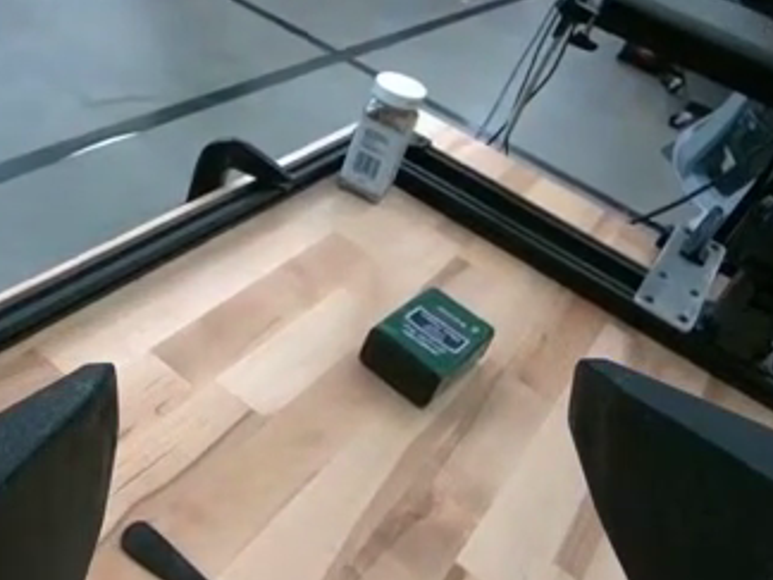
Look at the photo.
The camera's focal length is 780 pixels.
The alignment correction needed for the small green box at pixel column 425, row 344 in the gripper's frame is 3.5 in right and 6.8 in down.
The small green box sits 20.2 in from the camera.
